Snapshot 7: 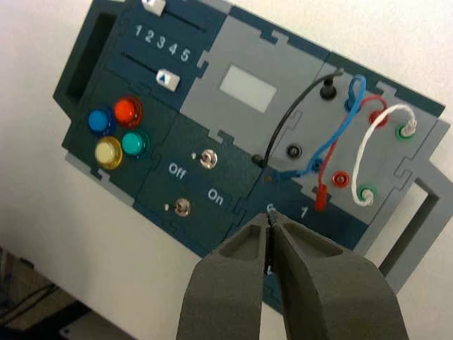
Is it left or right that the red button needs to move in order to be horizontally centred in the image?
right
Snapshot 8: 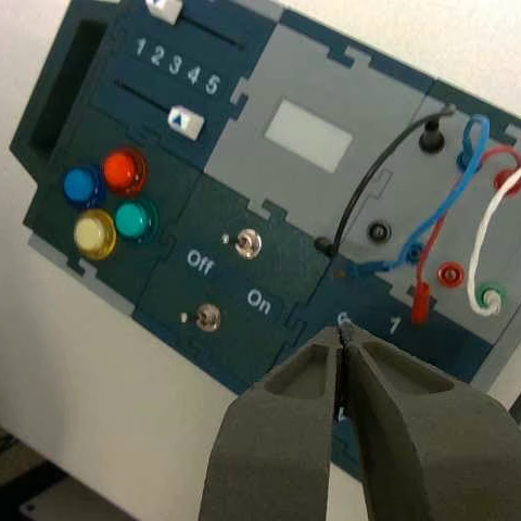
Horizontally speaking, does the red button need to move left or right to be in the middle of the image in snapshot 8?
right
